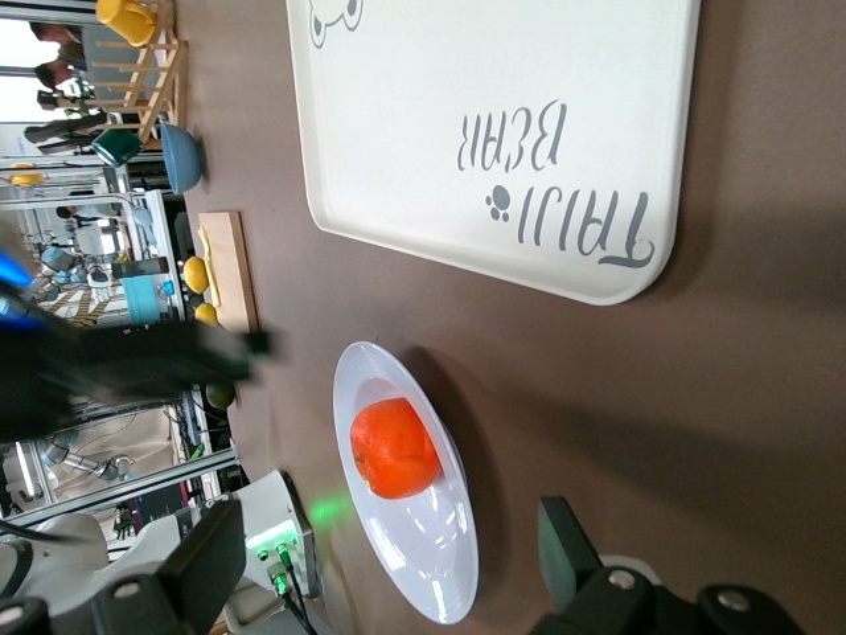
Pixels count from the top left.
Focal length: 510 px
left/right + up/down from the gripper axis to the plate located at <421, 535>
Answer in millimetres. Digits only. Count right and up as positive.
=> [9, -151]
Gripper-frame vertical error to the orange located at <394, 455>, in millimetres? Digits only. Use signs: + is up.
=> -60
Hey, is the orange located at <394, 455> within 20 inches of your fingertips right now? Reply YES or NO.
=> YES.
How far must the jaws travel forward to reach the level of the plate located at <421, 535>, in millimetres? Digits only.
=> 249
